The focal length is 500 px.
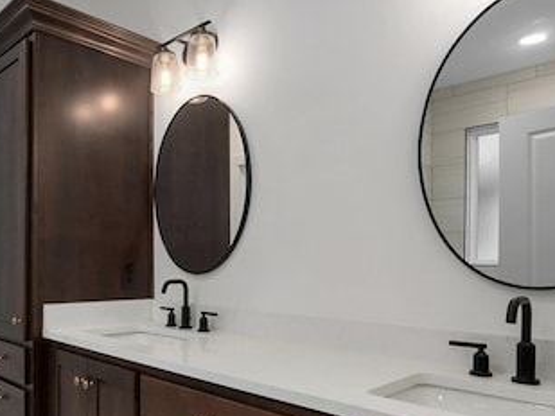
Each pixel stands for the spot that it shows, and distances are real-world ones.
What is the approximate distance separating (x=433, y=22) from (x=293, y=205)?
704 millimetres

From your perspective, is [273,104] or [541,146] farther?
[273,104]

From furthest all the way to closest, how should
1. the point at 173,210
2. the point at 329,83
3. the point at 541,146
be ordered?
the point at 173,210
the point at 329,83
the point at 541,146

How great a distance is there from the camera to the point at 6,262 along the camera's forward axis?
2.00 metres

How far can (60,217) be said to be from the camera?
1.98 metres

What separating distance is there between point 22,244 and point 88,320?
434mm

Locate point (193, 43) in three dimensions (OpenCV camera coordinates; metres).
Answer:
(-0.38, -0.70, 2.23)

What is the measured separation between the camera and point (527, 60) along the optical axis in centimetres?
153

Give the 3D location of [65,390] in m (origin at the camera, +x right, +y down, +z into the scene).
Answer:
(-0.81, 0.70, 1.72)

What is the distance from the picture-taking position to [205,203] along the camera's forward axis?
2.19 m

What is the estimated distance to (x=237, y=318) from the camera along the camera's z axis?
202 centimetres

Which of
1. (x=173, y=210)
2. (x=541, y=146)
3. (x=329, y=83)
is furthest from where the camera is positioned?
(x=173, y=210)

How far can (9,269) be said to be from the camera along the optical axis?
1968 mm

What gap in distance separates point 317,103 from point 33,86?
1.14 meters

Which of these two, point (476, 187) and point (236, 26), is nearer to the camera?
point (476, 187)

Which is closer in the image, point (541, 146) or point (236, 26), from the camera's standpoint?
point (541, 146)

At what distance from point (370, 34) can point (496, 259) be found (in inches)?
32.8

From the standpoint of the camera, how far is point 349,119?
1843mm

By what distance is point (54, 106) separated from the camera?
2.02 m

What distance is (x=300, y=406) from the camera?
1.10m

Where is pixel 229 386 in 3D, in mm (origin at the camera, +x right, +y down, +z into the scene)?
(-125, 457, 1220)

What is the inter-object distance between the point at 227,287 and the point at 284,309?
31 cm

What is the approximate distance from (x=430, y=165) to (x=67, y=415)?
5.01 feet
